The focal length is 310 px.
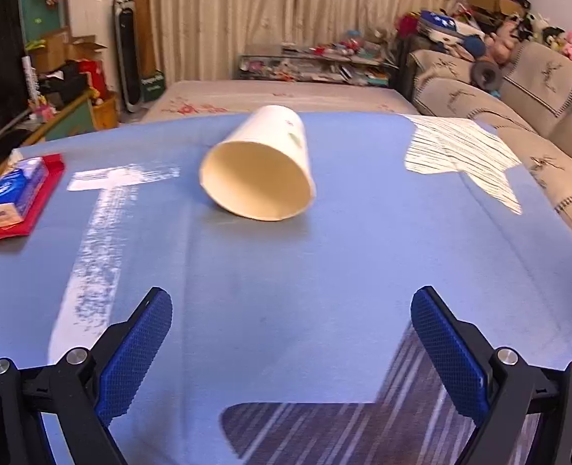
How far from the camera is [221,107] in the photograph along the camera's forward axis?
1.73 metres

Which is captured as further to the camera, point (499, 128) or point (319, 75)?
point (319, 75)

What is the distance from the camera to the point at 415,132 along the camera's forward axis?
31.7 cm

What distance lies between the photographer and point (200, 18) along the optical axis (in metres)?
2.03

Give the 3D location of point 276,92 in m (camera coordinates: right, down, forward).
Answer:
(-0.065, -0.955, 1.943)

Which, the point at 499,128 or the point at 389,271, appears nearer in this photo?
the point at 389,271

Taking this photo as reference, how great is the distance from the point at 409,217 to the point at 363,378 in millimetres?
142

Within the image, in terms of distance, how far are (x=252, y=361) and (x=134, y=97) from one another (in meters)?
2.42

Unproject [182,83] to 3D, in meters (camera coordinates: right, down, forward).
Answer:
(-0.844, -1.185, 2.157)

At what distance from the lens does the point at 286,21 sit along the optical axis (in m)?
2.21

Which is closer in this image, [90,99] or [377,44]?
[90,99]

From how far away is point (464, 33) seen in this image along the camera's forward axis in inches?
62.79

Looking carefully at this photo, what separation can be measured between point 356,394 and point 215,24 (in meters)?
2.74

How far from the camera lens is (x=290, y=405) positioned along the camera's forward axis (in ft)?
0.44

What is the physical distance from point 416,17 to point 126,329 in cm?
275.4

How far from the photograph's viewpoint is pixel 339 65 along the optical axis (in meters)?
2.15

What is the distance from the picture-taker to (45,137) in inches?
46.91
